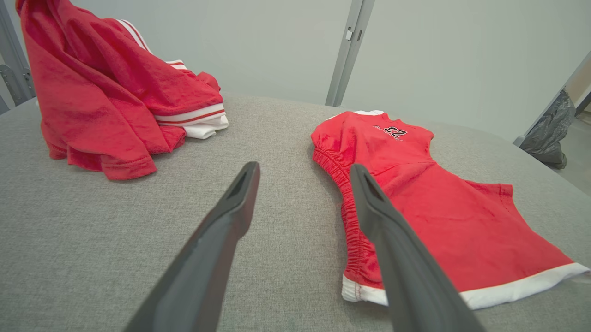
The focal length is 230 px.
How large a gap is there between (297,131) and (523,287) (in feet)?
1.03

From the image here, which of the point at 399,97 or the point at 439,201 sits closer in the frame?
the point at 439,201

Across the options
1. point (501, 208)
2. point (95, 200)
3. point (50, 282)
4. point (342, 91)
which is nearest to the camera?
point (50, 282)

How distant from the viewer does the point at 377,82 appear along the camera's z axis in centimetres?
77.7

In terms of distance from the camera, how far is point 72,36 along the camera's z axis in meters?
0.18

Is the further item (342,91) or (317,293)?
(342,91)

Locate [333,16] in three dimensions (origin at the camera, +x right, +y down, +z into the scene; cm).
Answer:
(11.0, -40.9, 63.5)

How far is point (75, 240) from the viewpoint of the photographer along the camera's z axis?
0.554 ft

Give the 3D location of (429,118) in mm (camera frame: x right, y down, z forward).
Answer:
(535, -163, 883)

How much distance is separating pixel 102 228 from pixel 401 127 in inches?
17.78

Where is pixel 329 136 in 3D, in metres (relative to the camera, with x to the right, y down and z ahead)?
(0.046, -0.030, 0.295)

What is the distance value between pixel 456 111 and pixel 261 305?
1.02m

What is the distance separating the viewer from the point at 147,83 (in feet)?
0.77

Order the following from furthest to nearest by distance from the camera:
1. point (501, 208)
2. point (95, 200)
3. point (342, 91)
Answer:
1. point (342, 91)
2. point (501, 208)
3. point (95, 200)

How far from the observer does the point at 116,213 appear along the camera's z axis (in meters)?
0.19

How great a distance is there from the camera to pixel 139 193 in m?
0.21

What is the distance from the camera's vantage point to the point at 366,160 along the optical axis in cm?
24.8

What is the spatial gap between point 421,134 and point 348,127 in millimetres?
175

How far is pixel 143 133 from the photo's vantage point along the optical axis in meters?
0.23

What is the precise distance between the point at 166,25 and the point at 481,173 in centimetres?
80.8

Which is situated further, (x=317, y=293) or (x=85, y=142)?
(x=85, y=142)

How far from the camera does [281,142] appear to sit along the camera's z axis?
1.033 ft

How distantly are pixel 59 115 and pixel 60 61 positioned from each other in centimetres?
4.9
